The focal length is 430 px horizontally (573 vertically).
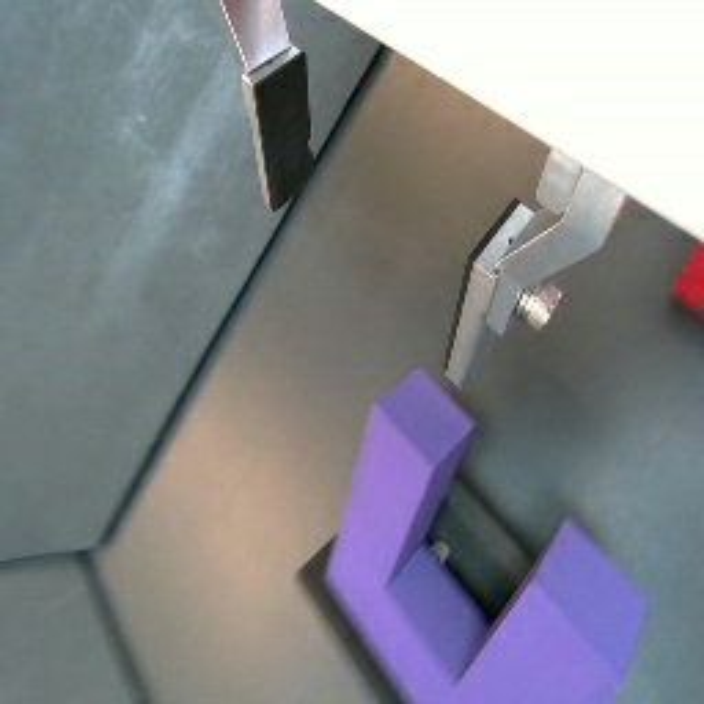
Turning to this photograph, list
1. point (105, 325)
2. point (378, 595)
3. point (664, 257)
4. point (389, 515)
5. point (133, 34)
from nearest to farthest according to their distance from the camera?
1. point (389, 515)
2. point (378, 595)
3. point (664, 257)
4. point (133, 34)
5. point (105, 325)

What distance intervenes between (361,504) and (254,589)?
129 millimetres

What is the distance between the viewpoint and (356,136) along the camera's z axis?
0.31 metres

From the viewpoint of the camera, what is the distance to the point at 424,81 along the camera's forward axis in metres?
0.29

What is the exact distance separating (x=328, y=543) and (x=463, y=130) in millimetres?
207

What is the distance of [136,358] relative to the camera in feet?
1.02

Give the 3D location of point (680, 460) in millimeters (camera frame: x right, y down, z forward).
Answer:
(157, 38, 199)

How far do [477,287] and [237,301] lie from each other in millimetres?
238

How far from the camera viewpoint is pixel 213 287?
31.0 centimetres

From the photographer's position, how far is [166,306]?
30.7 centimetres

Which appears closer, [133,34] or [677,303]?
[677,303]

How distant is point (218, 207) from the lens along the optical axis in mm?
302

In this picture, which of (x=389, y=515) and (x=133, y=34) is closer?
(x=389, y=515)

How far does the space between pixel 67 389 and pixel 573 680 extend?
1.066ft

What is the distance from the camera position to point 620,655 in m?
0.13

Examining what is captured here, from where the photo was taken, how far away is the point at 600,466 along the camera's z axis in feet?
0.69

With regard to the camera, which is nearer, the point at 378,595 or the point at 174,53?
the point at 378,595

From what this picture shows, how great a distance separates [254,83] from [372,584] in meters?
0.16

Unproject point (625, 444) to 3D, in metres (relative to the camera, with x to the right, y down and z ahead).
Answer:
(0.138, 0.034, 0.209)

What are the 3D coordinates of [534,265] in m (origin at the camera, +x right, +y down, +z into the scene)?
(0.046, -0.016, 0.103)

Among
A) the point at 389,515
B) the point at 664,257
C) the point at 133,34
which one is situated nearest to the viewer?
the point at 389,515

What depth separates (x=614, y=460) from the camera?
20.9 cm

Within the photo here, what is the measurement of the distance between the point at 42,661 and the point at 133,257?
0.720ft
